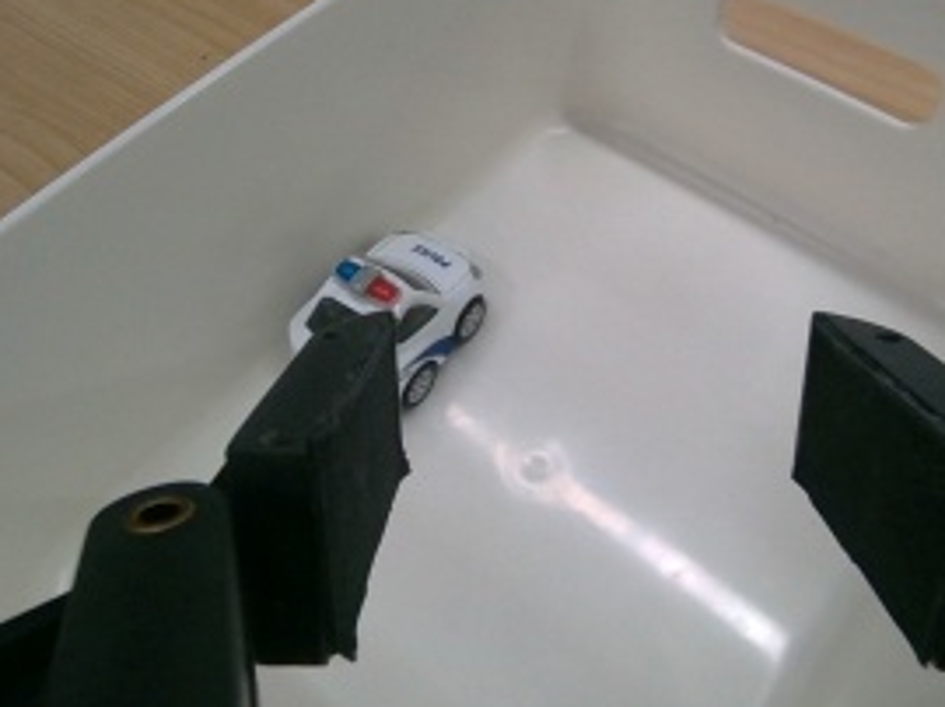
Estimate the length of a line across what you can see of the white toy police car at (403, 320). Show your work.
Physical size ≈ 4.4 cm
Edges: (337, 268), (450, 356)
Apparent size = √((450 − 337)² + (356 − 268)²) = 143 px
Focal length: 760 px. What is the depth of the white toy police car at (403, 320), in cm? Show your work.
Distance from the camera = focal length × physical size / apparent size = 760 × 4.4 / 143 = 23.4 cm
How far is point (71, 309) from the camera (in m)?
0.185
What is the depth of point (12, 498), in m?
0.195
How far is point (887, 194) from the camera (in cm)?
23.4
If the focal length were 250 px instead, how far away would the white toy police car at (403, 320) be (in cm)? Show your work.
Distance from the camera = focal length × physical size / apparent size = 250 × 4.4 / 143 = 7.7 cm
